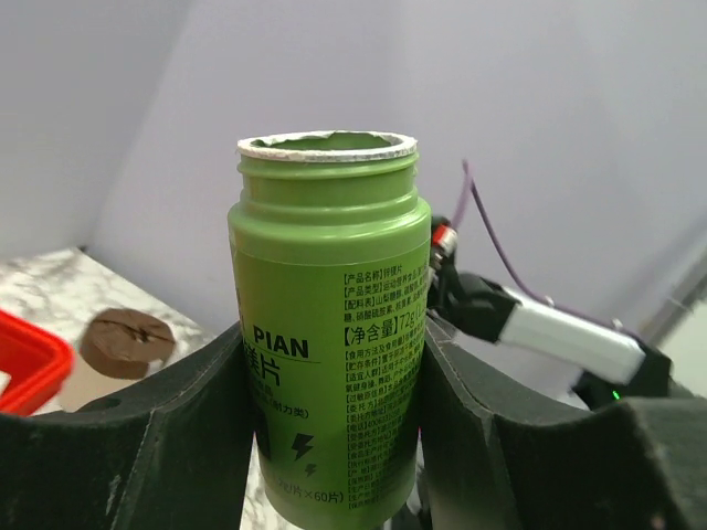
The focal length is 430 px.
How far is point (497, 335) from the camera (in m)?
0.480
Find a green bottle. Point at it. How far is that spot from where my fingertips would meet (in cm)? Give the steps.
Where the fingertips would meet: pixel (337, 324), depth ≈ 14.9 cm
Green bottle: pixel (329, 220), depth ≈ 8.3 cm
Ahead = object depth − fingertip depth = 8.3 − 14.9 = -6.6 cm
Right of the fingertips ≈ 0.1 cm
Down from the fingertips ≈ -2.8 cm
Distance = √(ahead² + right² + down²) = √((-6.6)² + 0.1² + (-2.8)²) = 7.2 cm
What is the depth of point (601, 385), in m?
0.542
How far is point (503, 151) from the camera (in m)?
0.761
